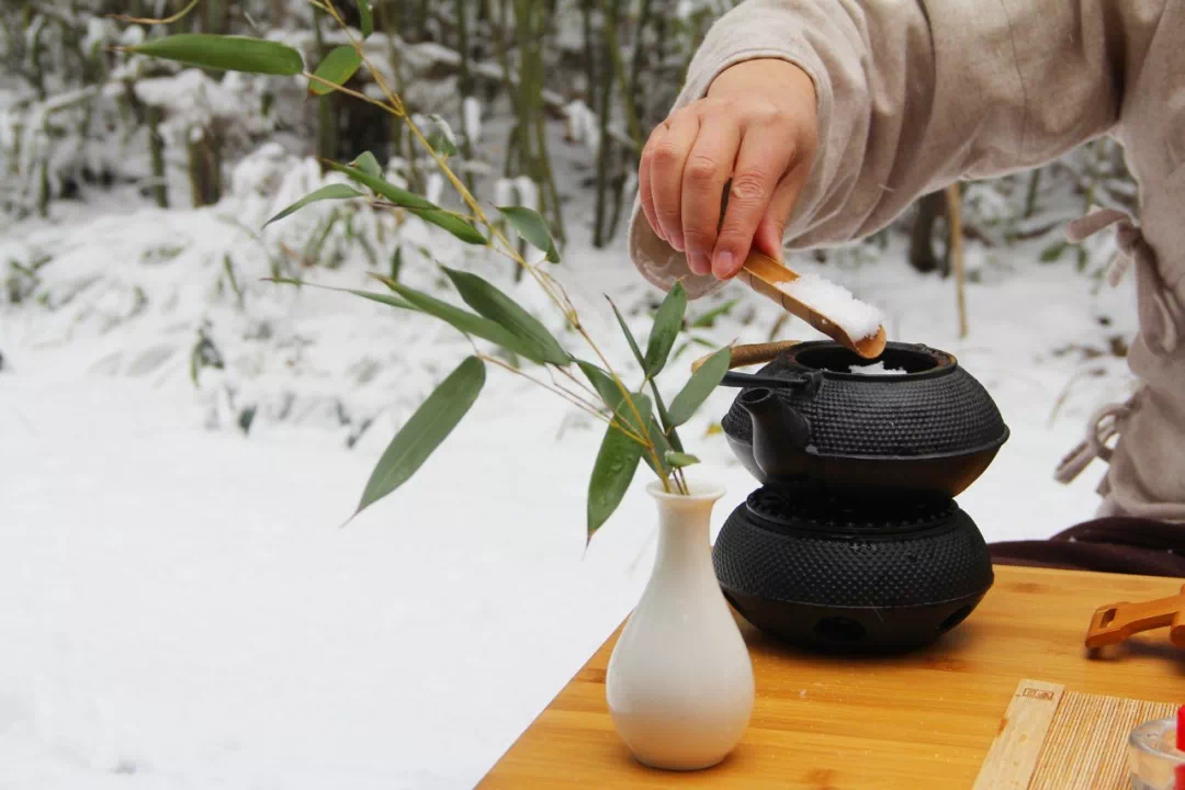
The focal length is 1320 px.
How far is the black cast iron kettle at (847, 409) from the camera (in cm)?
73.9
